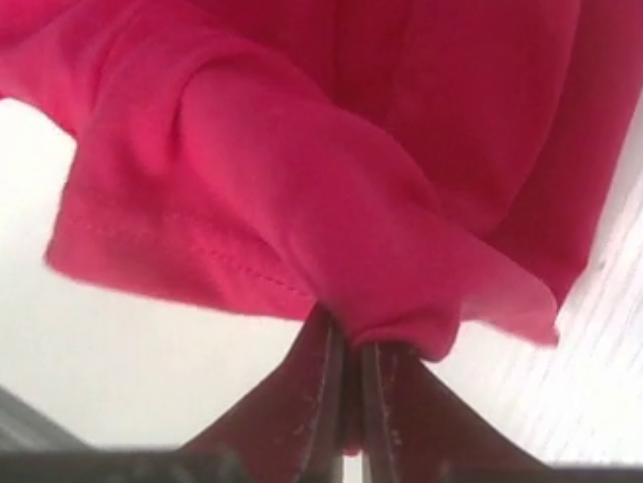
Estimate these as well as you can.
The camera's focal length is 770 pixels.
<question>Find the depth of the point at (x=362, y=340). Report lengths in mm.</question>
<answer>About 123 mm from the camera.</answer>
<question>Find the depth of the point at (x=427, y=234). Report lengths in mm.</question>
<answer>About 138 mm from the camera.</answer>
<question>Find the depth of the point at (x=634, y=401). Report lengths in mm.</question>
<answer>About 247 mm from the camera.</answer>
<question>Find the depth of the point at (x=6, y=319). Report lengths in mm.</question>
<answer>About 447 mm from the camera.</answer>
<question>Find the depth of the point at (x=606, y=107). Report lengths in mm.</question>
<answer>About 202 mm from the camera.</answer>
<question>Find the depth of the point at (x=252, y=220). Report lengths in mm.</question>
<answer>About 155 mm from the camera.</answer>
